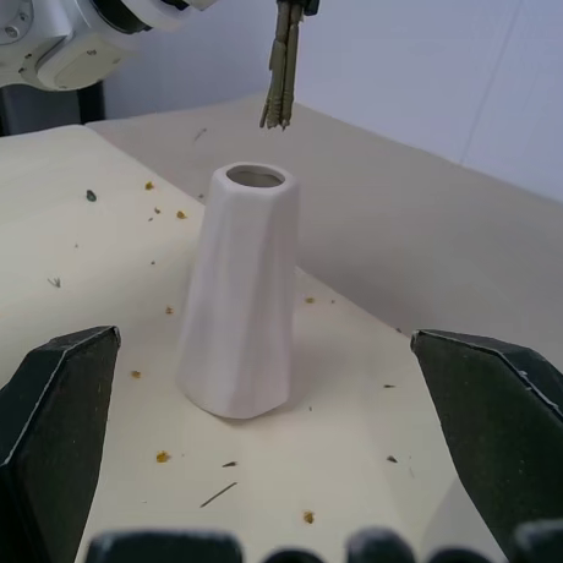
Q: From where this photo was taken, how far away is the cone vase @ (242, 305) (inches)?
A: The distance from the camera to the cone vase @ (242, 305) is 10.2 inches.
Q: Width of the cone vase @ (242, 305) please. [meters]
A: The true width of the cone vase @ (242, 305) is 0.060 meters.
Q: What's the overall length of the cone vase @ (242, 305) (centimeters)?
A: Judging from the image, the cone vase @ (242, 305) is about 14.8 centimeters long.
